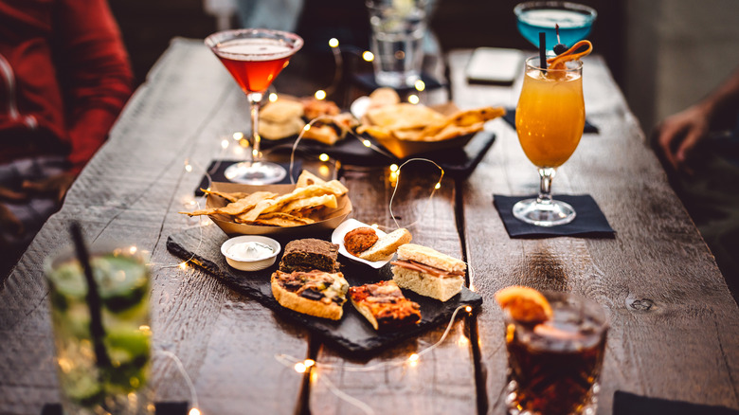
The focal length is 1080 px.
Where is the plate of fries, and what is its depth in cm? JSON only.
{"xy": [277, 207], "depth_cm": 122.9}
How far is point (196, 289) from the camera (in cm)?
116.0
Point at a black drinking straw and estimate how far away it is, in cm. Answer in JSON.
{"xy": [92, 297], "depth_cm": 90.7}
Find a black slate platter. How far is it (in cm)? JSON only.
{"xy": [332, 332], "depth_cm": 107.6}
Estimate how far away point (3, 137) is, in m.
1.718
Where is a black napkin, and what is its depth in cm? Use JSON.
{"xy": [575, 227], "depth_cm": 129.9}
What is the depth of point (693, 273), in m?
1.206
